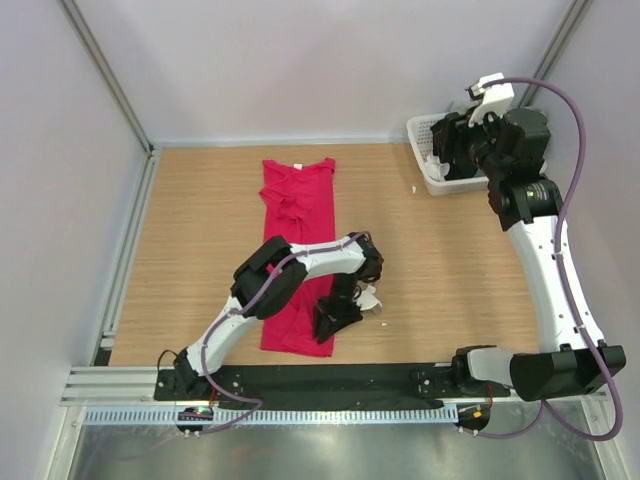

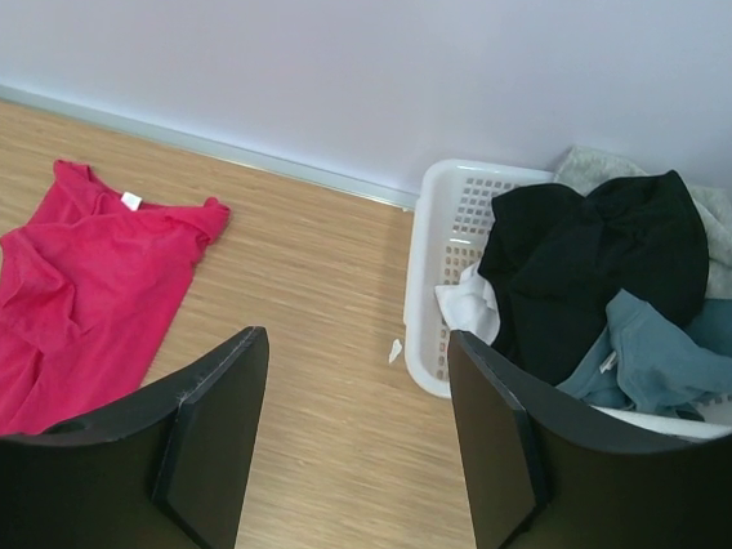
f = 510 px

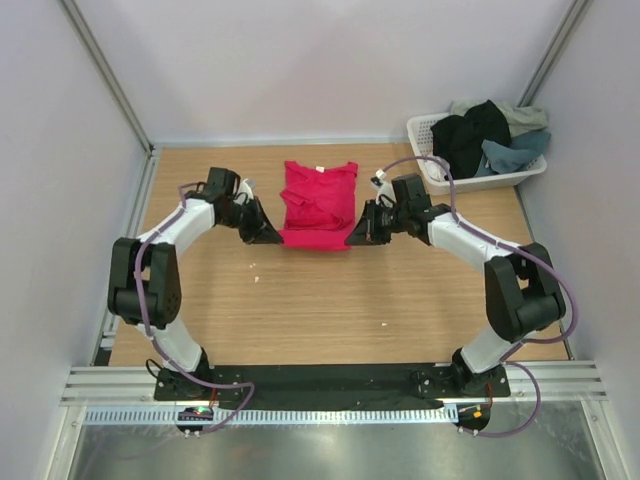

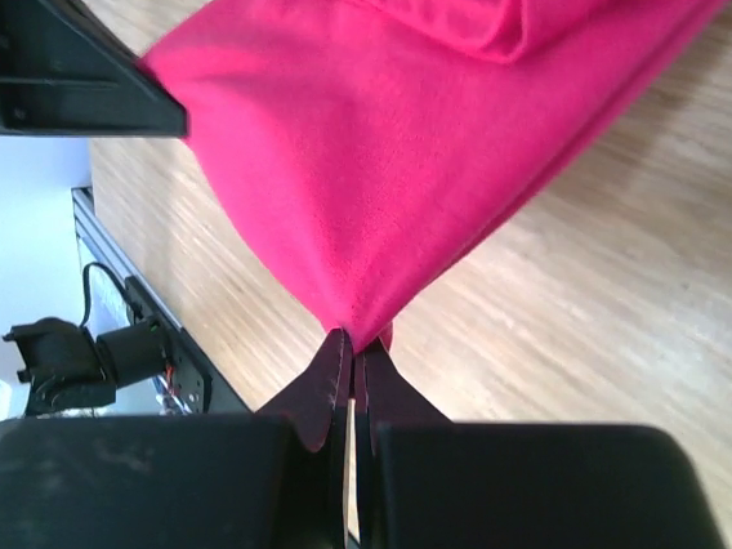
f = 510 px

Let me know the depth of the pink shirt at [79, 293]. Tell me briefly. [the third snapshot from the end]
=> 21.1 inches.
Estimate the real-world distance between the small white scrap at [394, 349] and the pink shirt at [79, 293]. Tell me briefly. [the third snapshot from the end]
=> Close to 13.6 inches.
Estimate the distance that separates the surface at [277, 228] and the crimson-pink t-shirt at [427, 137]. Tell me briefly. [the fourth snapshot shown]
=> I get 2.4 inches.
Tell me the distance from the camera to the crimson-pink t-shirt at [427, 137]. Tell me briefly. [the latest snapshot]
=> About 6.7 inches.
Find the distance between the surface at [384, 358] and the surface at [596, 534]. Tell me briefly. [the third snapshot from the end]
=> Approximately 19.3 inches.
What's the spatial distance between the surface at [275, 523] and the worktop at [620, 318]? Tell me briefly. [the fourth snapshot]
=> I get 7.4 inches.
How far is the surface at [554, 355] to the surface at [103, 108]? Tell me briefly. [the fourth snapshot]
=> About 9.2 inches apart.
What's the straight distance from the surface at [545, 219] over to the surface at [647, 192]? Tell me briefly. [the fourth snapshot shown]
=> About 1.6 inches, straight-line.
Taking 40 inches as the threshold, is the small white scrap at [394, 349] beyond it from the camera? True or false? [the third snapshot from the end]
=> False.
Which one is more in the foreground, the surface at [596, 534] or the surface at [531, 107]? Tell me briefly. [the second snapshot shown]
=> The surface at [596, 534], by the look of it.
